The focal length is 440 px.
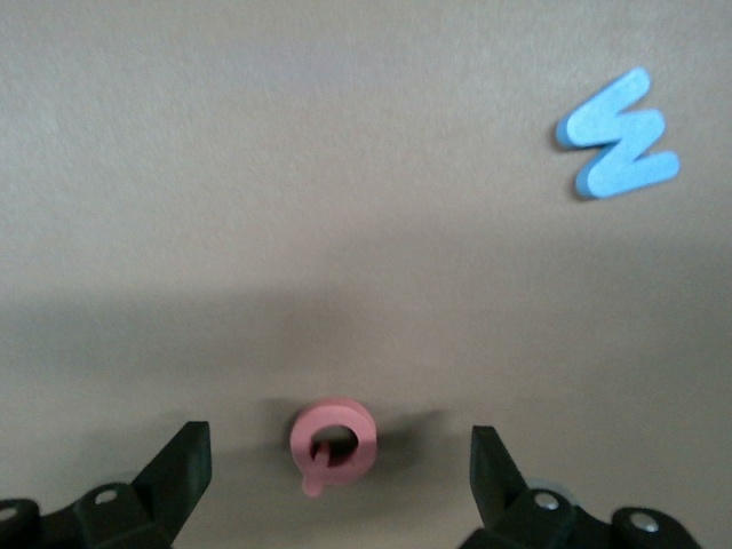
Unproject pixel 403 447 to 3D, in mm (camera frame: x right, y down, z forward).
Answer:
(13, 65, 172)

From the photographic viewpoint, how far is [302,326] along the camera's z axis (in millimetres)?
162

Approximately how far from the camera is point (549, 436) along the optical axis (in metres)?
0.172

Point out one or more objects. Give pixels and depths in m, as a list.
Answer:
- pink letter (334,440): 0.170 m

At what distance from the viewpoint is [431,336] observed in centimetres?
16.4

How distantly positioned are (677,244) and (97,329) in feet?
0.702

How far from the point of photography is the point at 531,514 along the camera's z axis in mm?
99

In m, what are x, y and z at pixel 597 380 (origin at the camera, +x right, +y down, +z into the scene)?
(0.087, 0.039, 0.169)

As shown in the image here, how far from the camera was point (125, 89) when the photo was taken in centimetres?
14.7

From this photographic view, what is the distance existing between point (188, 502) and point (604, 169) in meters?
0.170

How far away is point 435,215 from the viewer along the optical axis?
0.514 ft

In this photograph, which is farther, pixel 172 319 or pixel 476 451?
pixel 172 319

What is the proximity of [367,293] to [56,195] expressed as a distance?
113mm

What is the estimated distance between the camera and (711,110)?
6.00 inches

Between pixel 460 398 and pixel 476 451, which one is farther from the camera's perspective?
pixel 460 398

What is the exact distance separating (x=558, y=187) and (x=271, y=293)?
10.9 centimetres

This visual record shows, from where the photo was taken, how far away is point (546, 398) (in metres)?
0.169
